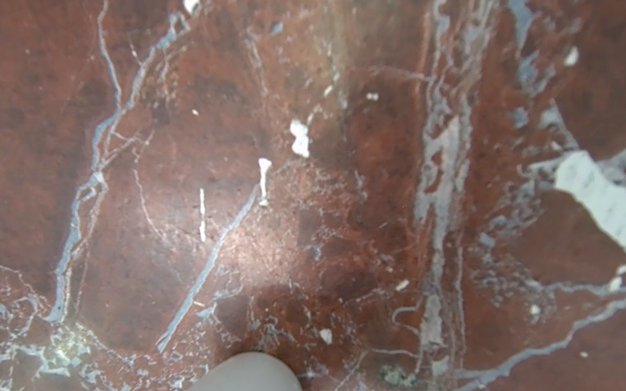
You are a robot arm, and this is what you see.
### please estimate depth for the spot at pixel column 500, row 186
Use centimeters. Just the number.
9.5

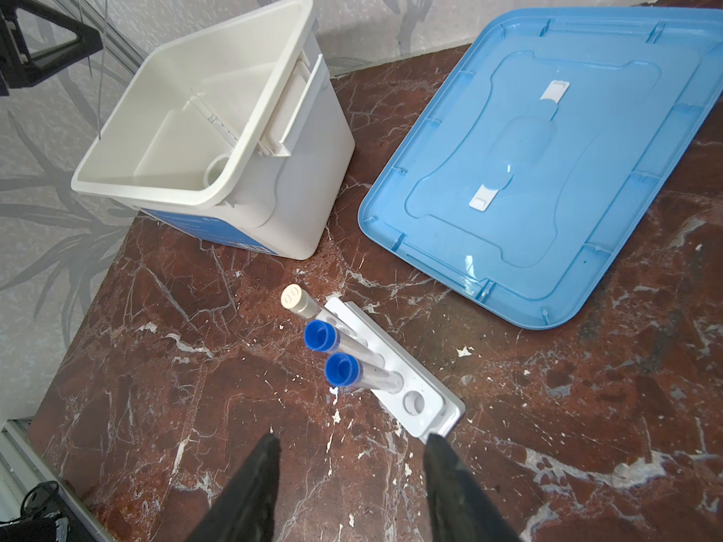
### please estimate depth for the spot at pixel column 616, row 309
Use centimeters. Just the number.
26.0

